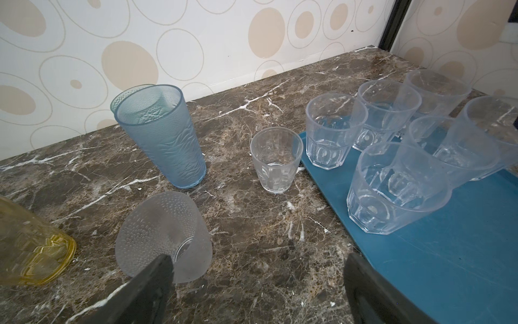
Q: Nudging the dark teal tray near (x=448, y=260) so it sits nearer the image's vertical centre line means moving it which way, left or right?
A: Left.
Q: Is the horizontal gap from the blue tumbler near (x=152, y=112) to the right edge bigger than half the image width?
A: Yes.
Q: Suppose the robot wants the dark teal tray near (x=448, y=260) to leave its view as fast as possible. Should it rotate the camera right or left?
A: Left.
